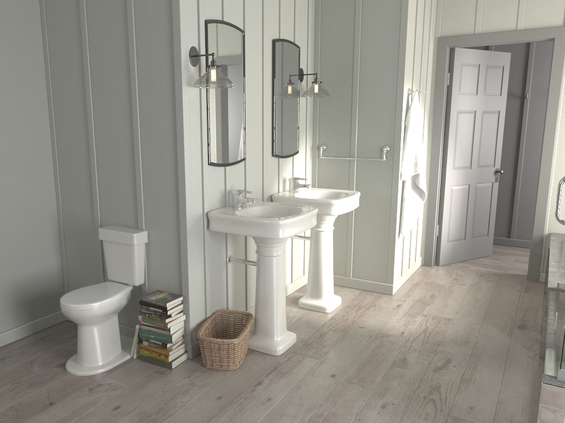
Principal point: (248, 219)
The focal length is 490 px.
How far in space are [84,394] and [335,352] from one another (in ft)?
4.96

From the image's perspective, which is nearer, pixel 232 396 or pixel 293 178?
pixel 232 396

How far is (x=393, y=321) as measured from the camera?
140 inches

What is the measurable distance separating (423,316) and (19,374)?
9.11 feet

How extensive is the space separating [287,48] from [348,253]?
178cm

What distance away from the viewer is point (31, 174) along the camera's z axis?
10.7 feet

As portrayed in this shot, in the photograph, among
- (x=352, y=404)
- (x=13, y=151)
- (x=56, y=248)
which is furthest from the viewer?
(x=56, y=248)

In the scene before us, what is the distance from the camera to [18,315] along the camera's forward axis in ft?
10.8

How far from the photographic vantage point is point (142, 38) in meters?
2.80

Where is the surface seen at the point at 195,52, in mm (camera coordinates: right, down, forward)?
(-301, -946, 2766)

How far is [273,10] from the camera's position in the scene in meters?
3.46

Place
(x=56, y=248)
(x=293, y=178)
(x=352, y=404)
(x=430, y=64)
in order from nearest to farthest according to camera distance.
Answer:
(x=352, y=404) → (x=56, y=248) → (x=293, y=178) → (x=430, y=64)

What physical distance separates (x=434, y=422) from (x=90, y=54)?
9.34ft

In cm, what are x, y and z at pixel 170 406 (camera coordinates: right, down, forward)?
(-40, 97, 252)

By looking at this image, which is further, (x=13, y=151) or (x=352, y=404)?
(x=13, y=151)

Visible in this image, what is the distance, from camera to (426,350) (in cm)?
311

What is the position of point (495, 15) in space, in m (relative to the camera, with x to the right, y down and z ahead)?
(2.15, -1.78, 4.25)

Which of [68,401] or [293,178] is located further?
[293,178]

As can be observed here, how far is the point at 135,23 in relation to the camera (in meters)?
2.81

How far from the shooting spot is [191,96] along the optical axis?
2.79 m

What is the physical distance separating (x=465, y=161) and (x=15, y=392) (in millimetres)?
4330

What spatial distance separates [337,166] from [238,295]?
4.89ft

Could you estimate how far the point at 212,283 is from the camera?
315cm
